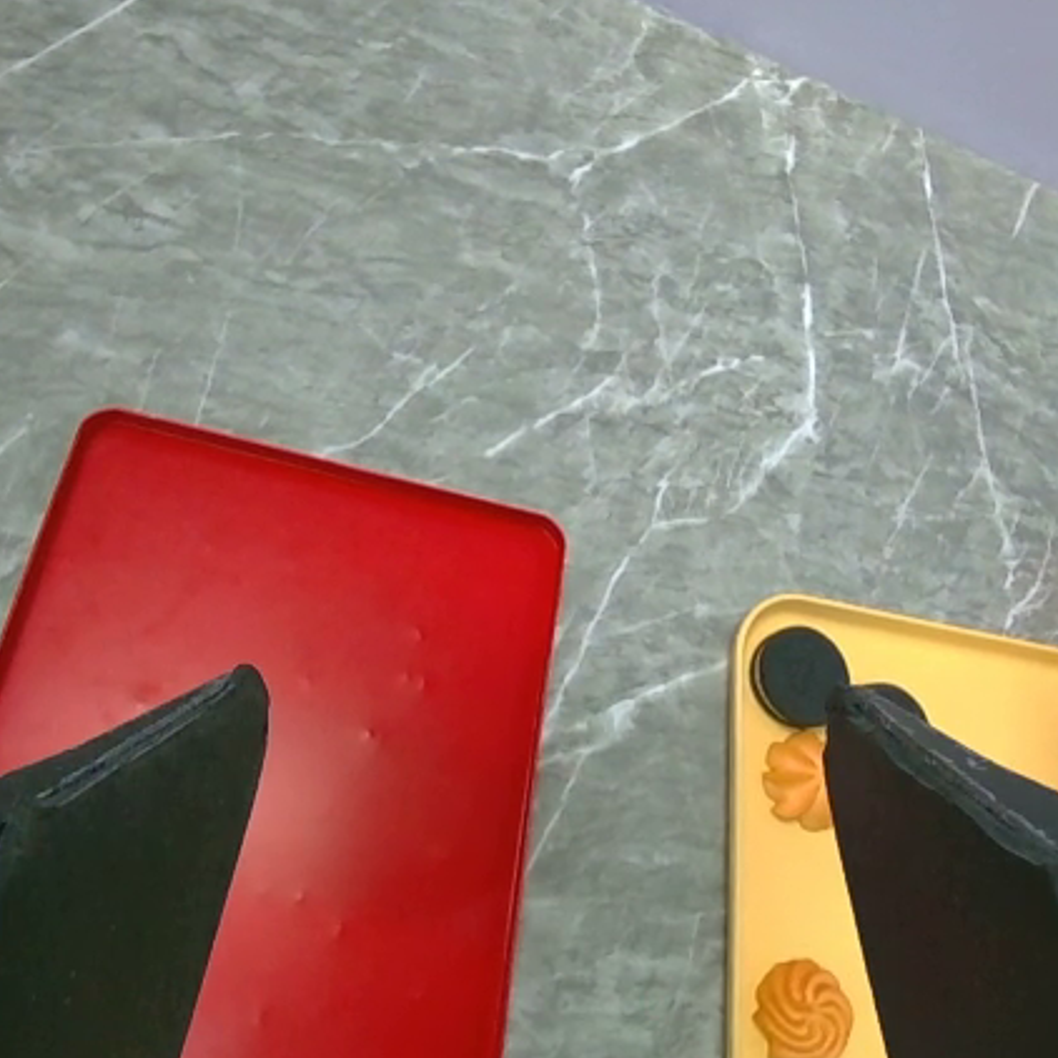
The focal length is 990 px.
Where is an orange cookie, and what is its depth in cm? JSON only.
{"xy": [803, 1011], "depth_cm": 38.5}
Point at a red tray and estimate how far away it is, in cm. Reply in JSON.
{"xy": [392, 602], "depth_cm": 40.1}
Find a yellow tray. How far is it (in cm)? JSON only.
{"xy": [1031, 705], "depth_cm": 48.7}
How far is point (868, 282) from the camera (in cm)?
56.4
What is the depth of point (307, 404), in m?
0.42
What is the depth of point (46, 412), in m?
0.38
